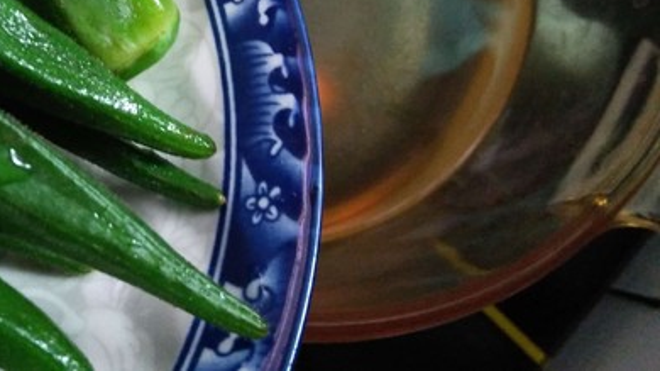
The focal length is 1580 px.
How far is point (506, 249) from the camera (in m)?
0.382
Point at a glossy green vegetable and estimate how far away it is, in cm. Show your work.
Position in the image: (131, 163)
Opposite edges: (26, 117), (224, 202)
Size in pixels = √((224 − 26)² + (202 − 117)²) = 215 px
Real size ≈ 4.4 cm
Distance = focal length × real size / size in pixels = 1580 × 4.4 / 215 = 32.3 cm
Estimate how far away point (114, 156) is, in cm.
32.7
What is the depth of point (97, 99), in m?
0.318
